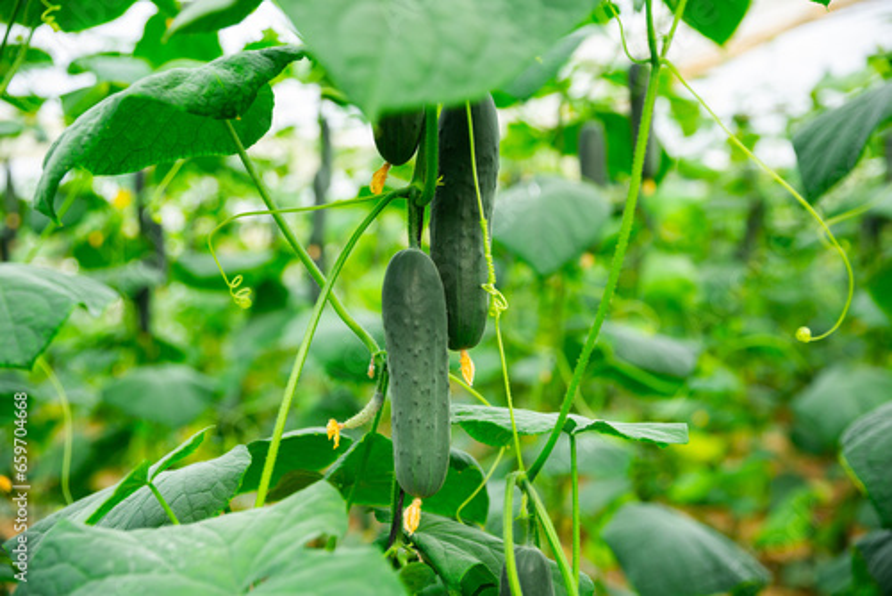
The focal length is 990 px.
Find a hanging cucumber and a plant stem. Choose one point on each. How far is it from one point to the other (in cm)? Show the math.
Hanging cucumber: pixel (418, 373), depth ~ 51.2 cm
Plant stem: pixel (307, 347), depth ~ 50.8 cm
Gap across the image ~ 5.9 cm
Depth gap = 51.2 - 50.8 = 0.4 cm
Straight-line distance = sqrt(gap across the image**2 + depth gap**2) = sqrt(5.9**2 + 0.4**2) = 5.9 cm
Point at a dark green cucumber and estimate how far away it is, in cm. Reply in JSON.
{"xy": [464, 216], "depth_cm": 55.6}
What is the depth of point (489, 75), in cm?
36.3
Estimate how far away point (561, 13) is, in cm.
38.6
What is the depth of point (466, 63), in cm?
36.6
